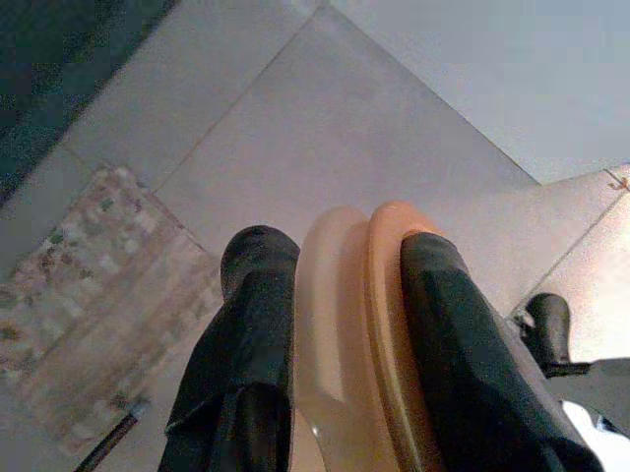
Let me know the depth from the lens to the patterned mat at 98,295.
Approximately 0.690 meters

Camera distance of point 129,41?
Approximately 0.678 meters

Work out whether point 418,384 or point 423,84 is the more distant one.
Point 423,84

